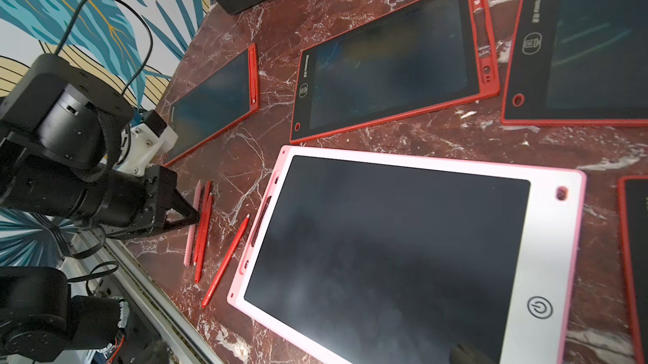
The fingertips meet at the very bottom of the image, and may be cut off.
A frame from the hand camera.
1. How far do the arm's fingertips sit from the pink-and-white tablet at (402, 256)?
The distance from the fingertips to the pink-and-white tablet is 6.5 inches.
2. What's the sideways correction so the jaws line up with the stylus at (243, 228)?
The side offset from the fingertips to the stylus at (243, 228) works out to 3.2 inches left.
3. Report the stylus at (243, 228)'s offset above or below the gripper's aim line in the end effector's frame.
The up/down offset of the stylus at (243, 228) from the tool axis, in gripper coordinates, is 4.1 inches down.
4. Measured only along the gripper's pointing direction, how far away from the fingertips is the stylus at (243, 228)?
The along-axis distance from the fingertips to the stylus at (243, 228) works out to 9.2 inches.
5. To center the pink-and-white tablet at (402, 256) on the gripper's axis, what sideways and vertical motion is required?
The in-plane displacement from the gripper axis to the pink-and-white tablet at (402, 256) amounts to 3.1 inches right and 2.5 inches down.
